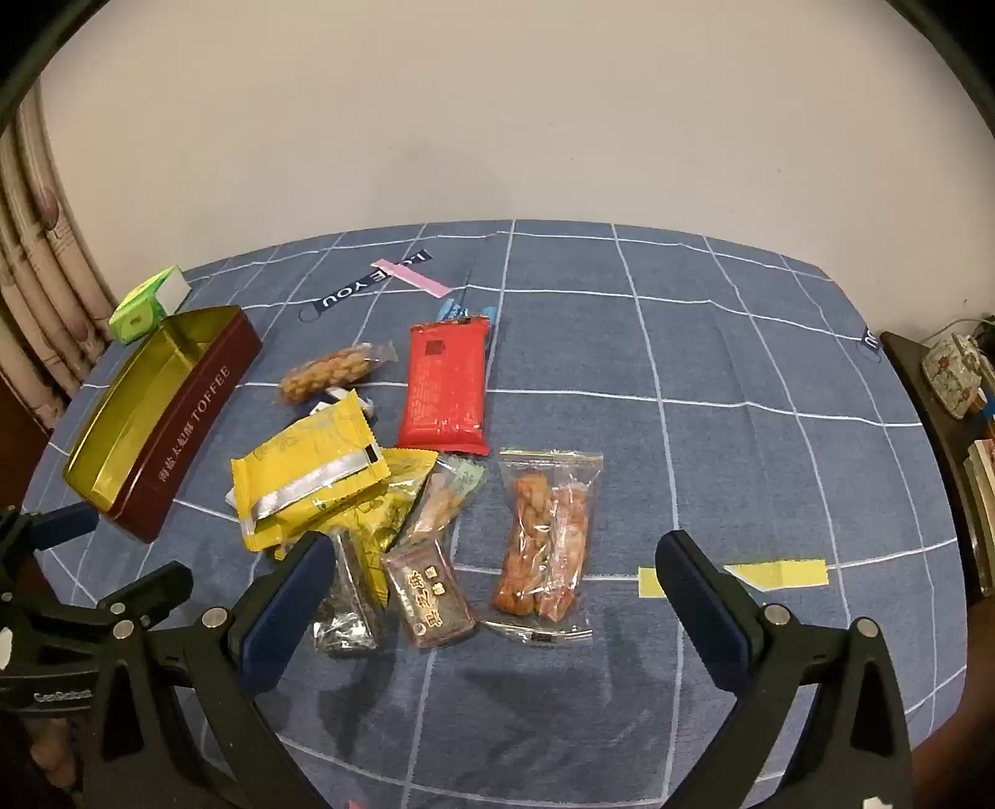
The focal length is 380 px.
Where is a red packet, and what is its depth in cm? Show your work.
Pixel: (445, 391)
Edges: (407, 384), (485, 385)
Apparent span = √((485 − 407)² + (385 − 384)²) = 78 px
Physical span ≈ 5.3 cm
Distance = focal length × physical span / apparent span = 380 × 5.3 / 78 = 25.8 cm
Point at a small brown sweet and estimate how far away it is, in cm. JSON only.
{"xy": [430, 590], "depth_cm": 16.3}
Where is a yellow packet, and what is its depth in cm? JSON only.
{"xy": [310, 467], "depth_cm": 19.4}
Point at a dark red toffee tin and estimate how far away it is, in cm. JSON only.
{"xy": [186, 417], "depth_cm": 24.1}
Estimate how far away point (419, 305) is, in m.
0.337
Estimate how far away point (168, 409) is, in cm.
22.1
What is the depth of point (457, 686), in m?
0.154
